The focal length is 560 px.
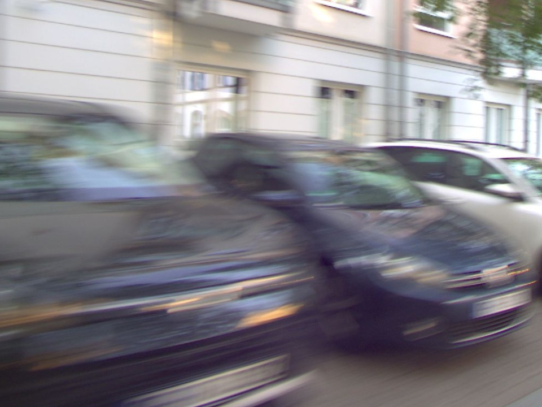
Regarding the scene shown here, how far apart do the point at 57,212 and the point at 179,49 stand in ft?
22.5

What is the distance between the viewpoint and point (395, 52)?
1194 cm

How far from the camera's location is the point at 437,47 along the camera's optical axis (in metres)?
12.7

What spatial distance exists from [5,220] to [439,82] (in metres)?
12.0

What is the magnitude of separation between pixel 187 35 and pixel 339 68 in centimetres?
339

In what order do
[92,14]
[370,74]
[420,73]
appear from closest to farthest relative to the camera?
[92,14] < [370,74] < [420,73]

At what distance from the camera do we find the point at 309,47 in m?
10.5

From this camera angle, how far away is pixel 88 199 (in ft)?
9.61

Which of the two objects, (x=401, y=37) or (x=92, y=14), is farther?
(x=401, y=37)

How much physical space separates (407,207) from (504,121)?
12183 millimetres

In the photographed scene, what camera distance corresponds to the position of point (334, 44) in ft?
35.6

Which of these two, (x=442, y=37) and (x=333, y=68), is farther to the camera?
(x=442, y=37)

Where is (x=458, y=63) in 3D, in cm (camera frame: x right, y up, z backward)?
(463, 329, -1326)

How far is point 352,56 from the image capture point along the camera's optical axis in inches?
440

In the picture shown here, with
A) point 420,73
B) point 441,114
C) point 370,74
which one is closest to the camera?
point 370,74

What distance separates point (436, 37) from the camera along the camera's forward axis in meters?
12.8

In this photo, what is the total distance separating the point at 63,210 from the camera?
271 centimetres

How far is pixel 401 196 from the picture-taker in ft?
16.2

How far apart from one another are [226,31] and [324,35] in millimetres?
2248

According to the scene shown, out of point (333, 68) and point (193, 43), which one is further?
point (333, 68)

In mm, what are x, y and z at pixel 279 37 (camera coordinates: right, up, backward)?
(164, 2921, -10052)

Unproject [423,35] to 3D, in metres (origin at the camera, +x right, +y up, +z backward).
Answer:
(3.55, 3.71, -12.48)

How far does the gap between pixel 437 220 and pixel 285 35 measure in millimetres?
6730
